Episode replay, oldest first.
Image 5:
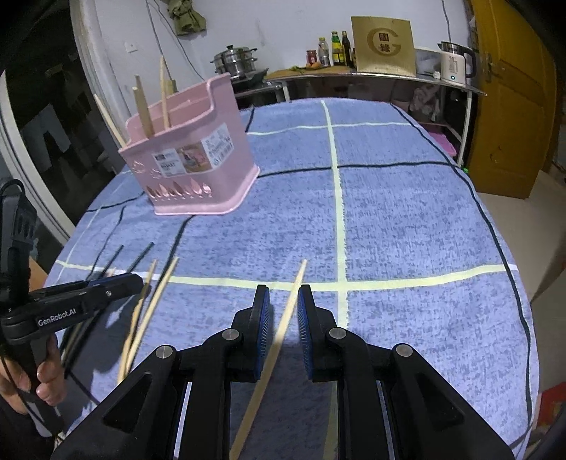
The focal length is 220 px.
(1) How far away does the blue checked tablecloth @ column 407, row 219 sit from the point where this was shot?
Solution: Close to 17.3 centimetres.
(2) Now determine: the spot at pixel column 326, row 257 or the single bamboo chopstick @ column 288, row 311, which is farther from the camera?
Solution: The spot at pixel column 326, row 257 is more distant.
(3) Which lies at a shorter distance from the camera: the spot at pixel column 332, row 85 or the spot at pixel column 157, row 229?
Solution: That would be the spot at pixel column 157, row 229.
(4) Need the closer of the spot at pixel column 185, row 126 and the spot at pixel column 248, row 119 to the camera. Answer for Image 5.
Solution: Closer: the spot at pixel column 185, row 126
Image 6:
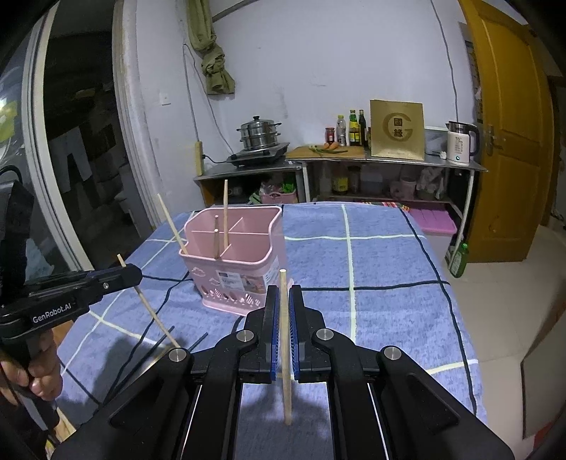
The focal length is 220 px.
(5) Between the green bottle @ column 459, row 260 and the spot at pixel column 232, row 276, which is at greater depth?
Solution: Looks like the green bottle @ column 459, row 260.
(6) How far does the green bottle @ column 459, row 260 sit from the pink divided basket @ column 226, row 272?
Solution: The distance is about 144.8 centimetres.
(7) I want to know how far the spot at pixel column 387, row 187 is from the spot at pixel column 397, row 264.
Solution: The distance is about 120.4 centimetres.
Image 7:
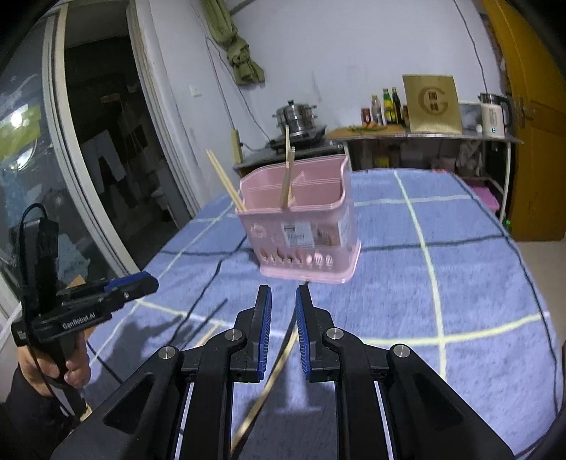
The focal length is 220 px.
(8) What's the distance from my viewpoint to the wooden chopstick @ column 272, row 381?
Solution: I'd estimate 18.5 centimetres.
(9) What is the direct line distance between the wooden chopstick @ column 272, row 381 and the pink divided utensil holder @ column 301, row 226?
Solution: Estimated: 17.6 centimetres.
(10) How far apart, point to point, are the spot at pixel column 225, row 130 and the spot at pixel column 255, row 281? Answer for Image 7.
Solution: My estimate is 131.1 centimetres.
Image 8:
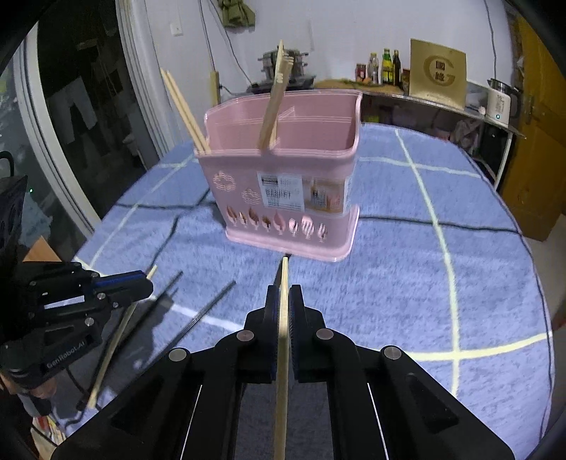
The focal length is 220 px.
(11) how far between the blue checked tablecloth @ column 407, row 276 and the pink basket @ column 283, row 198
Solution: Just about 13.6 centimetres.
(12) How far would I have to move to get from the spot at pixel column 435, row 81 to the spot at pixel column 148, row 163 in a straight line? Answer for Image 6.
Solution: Around 197.9 centimetres, point to point.
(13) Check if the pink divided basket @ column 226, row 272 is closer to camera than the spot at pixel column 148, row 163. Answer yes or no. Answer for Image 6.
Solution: yes
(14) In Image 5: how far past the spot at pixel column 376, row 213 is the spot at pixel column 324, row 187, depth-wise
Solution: Around 4.0 centimetres, I think.
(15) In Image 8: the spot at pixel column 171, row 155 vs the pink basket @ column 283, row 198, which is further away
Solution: It's the spot at pixel column 171, row 155.
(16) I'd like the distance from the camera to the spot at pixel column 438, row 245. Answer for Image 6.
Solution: Approximately 111.7 centimetres.
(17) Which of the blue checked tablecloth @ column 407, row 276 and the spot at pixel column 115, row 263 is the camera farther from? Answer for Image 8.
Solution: I'd go with the spot at pixel column 115, row 263.
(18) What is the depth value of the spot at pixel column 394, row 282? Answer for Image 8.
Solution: Roughly 17.8 centimetres from the viewpoint.
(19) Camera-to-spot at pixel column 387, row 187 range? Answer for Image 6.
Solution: About 136.7 centimetres from the camera.
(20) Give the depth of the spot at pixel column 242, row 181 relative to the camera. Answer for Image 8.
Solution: It's roughly 18.6 centimetres from the lens.
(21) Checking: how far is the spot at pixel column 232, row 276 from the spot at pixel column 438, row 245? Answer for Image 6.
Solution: Somewhere around 134.5 centimetres.
